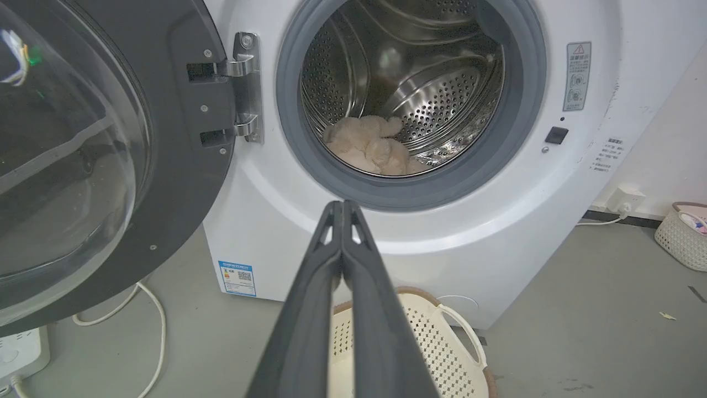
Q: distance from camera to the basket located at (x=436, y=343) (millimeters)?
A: 515 mm
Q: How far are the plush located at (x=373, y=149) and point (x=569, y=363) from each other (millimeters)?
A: 662 mm
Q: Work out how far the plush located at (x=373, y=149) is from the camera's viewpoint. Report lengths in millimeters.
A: 557 mm
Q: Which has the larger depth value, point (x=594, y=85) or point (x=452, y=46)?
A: point (x=452, y=46)
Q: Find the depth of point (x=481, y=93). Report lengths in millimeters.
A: 688 mm
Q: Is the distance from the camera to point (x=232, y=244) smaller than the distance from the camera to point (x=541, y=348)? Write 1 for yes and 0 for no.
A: 1
